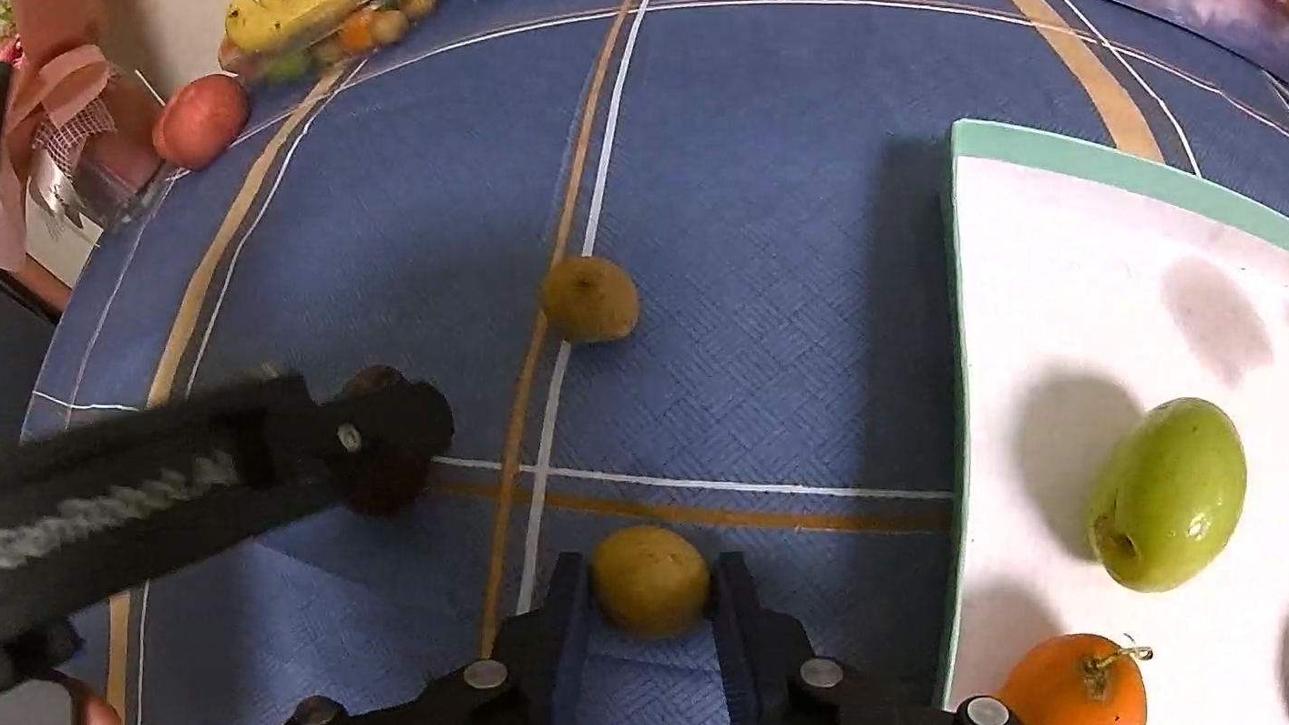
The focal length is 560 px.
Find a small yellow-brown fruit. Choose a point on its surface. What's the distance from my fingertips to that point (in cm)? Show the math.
Where the fingertips would meet: pixel (649, 579), depth ≈ 12.9 cm
Small yellow-brown fruit: pixel (649, 579), depth ≈ 11.0 cm
Ahead = object depth − fingertip depth = 11.0 − 12.9 = -1.9 cm
Right of the fingertips ≈ 0.0 cm
Down from the fingertips ≈ -0.5 cm
Straight-line distance = √(ahead² + right² + down²) = √((-1.9)² + 0.0² + (-0.5)²) = 2.0 cm
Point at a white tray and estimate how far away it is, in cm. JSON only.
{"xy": [1102, 311], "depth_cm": 11.9}
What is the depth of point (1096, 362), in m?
0.115
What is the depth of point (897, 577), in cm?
11.5
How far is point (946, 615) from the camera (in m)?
0.103
